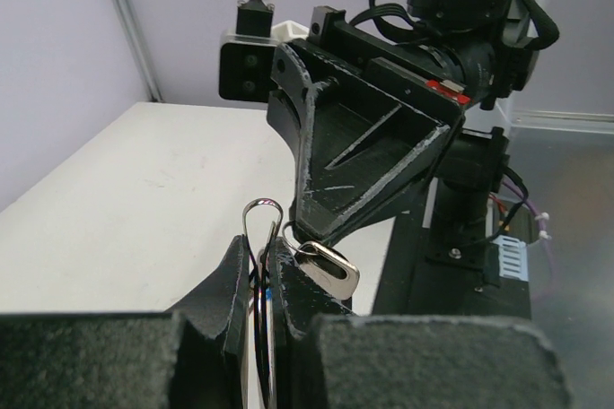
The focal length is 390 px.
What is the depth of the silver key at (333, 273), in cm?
13.6
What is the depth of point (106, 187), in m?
0.729
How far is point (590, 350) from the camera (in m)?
0.395
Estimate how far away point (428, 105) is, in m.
0.174
